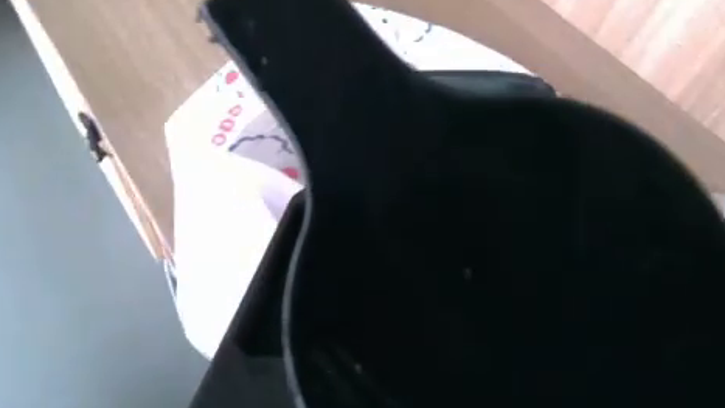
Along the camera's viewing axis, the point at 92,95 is 44cm out.
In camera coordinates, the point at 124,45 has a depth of 48cm.
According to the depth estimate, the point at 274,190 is 32cm from the camera.
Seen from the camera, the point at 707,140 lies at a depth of 48cm.
